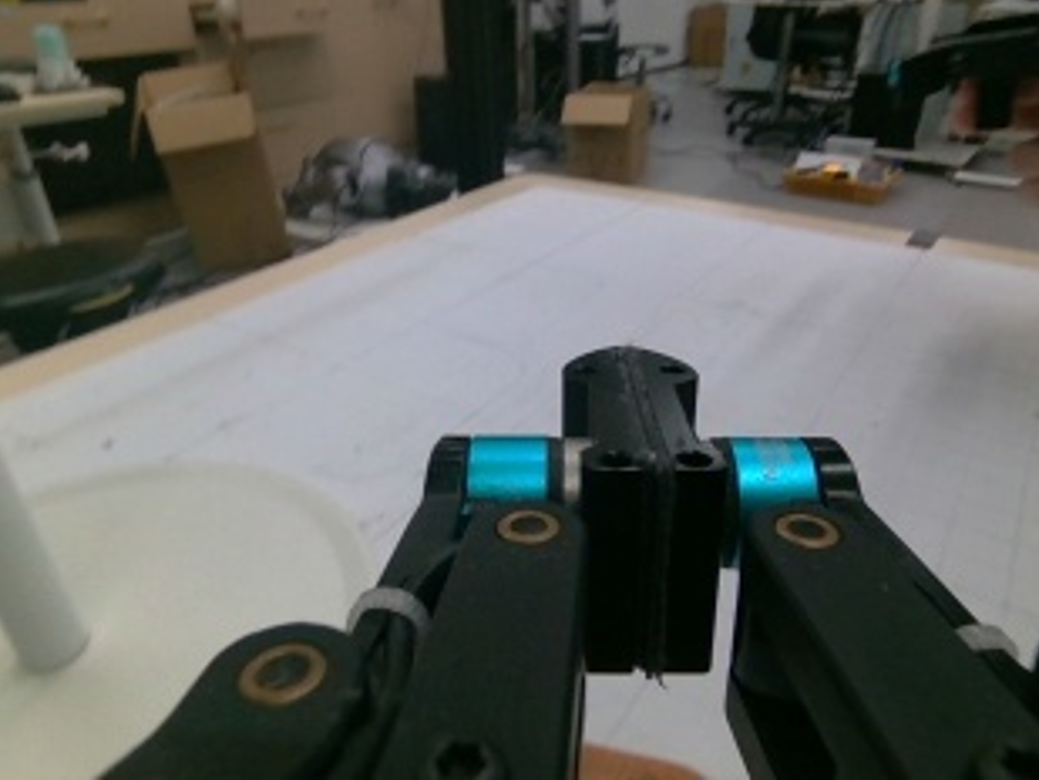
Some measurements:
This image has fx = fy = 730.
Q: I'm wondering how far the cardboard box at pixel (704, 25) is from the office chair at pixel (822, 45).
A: Straight line: 1.595 m.
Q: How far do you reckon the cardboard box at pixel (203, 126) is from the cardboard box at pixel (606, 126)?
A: roughly 1.581 m
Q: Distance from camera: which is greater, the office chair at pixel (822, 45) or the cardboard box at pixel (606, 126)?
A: The office chair is deeper.
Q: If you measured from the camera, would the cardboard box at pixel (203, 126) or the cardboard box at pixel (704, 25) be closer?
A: The cardboard box at pixel (203, 126) is closer to the camera.
